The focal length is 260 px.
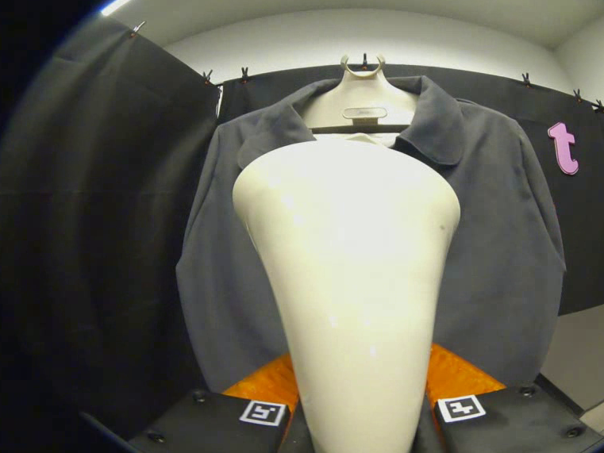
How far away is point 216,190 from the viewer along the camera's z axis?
26.8 cm

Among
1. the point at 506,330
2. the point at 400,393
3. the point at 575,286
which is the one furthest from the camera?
the point at 575,286

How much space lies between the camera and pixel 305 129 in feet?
0.74

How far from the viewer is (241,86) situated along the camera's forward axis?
1.12 meters

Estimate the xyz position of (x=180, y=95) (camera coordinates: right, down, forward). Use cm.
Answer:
(-56.3, -61.2, 84.9)

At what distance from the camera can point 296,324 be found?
0.09 m

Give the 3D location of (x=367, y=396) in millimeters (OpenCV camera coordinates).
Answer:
(18, 67, 67)

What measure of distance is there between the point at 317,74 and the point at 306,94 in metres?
0.98

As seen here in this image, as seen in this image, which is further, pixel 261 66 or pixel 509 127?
pixel 261 66

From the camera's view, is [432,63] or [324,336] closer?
[324,336]

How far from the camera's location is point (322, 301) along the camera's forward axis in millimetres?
81

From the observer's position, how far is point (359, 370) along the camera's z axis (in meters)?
0.07

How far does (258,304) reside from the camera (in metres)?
0.23

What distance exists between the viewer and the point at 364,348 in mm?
73

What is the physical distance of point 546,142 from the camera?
2.227ft

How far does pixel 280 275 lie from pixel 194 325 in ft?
0.72

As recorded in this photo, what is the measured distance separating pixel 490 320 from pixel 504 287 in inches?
1.59

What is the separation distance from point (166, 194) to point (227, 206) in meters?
0.73

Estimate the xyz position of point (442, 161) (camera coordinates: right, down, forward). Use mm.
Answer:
(125, -70, 201)

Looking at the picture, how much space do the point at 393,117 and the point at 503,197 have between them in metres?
0.15

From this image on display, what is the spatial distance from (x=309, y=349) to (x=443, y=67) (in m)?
1.39

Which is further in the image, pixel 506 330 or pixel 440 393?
pixel 506 330

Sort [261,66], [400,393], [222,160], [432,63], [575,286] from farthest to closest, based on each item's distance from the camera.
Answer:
[261,66]
[432,63]
[575,286]
[222,160]
[400,393]
